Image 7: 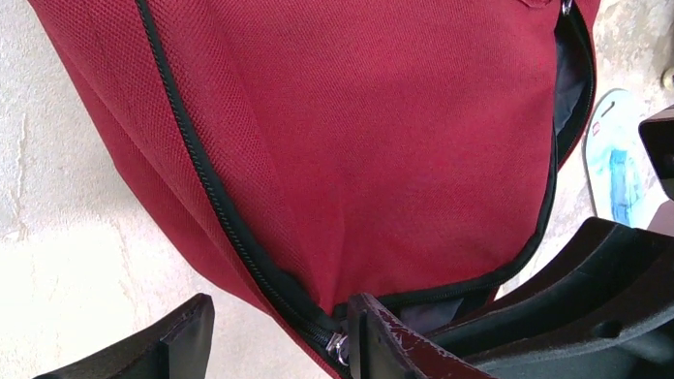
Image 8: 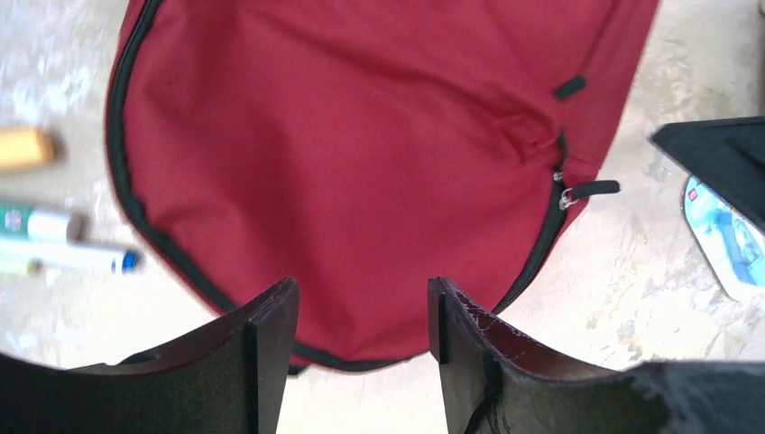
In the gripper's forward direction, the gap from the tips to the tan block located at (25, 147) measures 11.5 centimeters.
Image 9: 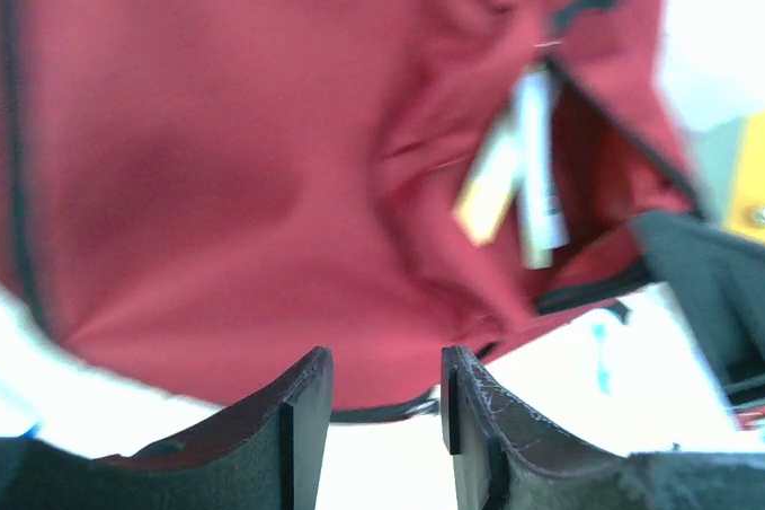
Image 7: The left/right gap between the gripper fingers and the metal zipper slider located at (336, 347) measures 1.9 centimeters right.
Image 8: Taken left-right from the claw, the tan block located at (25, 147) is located 22.1 centimeters left.
